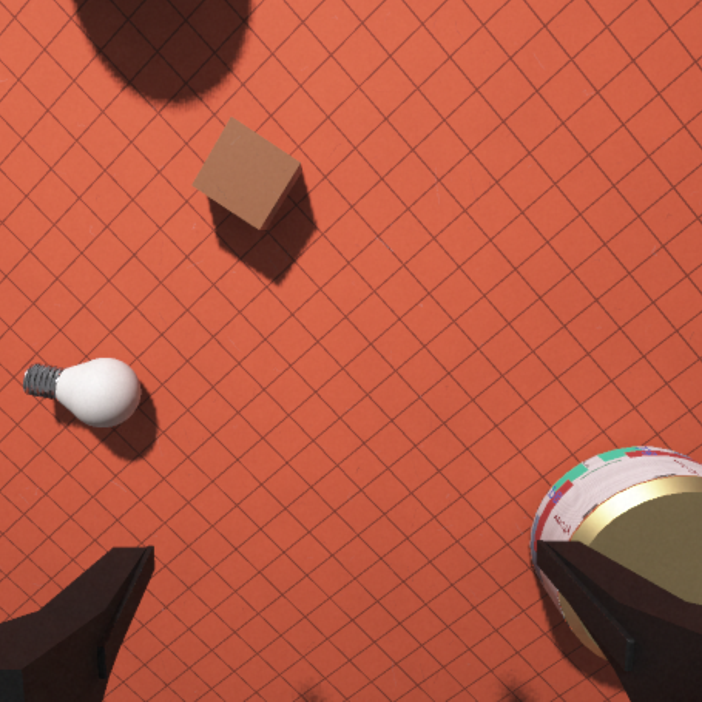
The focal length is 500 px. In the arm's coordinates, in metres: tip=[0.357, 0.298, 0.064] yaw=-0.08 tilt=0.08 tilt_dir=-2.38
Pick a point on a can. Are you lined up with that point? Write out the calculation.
Can: at (667, 531)
Going straight down, the gripper lands at: (329, 377)
Offset right in the image: about 0.123 m
Offset up in the image: about -0.047 m
Image right, in the arm's axes = (cos(yaw), sin(yaw)) = (cos(-0.08), sin(-0.08)) = (0.997, -0.080)
Image up, in the arm's axes = (-sin(yaw), cos(yaw)) = (0.080, 0.997)
Move = offset right * image right + offset up * image up = 0.123 * (0.997, -0.080) + (-0.047) * (0.080, 0.997) = (0.119, -0.057) m
Target = tip + move = (0.357, 0.298) + (0.119, -0.057) = (0.476, 0.241) m
Distance to move = sqrt(0.119^2 + (-0.057)^2) = 0.132 m
Lined up (within 0.02 m)? 0.132 >= 0.02, so no
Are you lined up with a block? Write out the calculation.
Block: at (247, 175)
Going straight down, the gripper lands at: (329, 377)
Offset right in the image: about -0.030 m
Offset up in the image: about 0.082 m
Image right, in the arm's axes = (cos(yaw), sin(yaw)) = (cos(-0.08), sin(-0.08)) = (0.997, -0.080)
Image up, in the arm's axes = (-sin(yaw), cos(yaw)) = (0.080, 0.997)
Move = offset right * image right + offset up * image up = -0.030 * (0.997, -0.080) + 0.082 * (0.080, 0.997) = (-0.023, 0.084) m
Target = tip + move = (0.357, 0.298) + (-0.023, 0.084) = (0.334, 0.382) m
Distance to move = sqrt((-0.023)^2 + 0.084^2) = 0.087 m
Lined up (within 0.02 m)? 0.087 >= 0.02, so no
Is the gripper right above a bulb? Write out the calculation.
Bulb: at (88, 389)
Going straight down, the gripper lands at: (329, 377)
Offset right in the image: about -0.094 m
Offset up in the image: about 0.003 m
Image right, in the arm's axes = (cos(yaw), sin(yaw)) = (cos(-0.08), sin(-0.08)) = (0.997, -0.080)
Image up, in the arm's axes = (-sin(yaw), cos(yaw)) = (0.080, 0.997)
Move = offset right * image right + offset up * image up = -0.094 * (0.997, -0.080) + 0.003 * (0.080, 0.997) = (-0.093, 0.011) m
Target = tip + move = (0.357, 0.298) + (-0.093, 0.011) = (0.264, 0.309) m
Distance to move = sqrt((-0.093)^2 + 0.011^2) = 0.094 m
Lined up (within 0.02 m)? 0.094 >= 0.02, so no
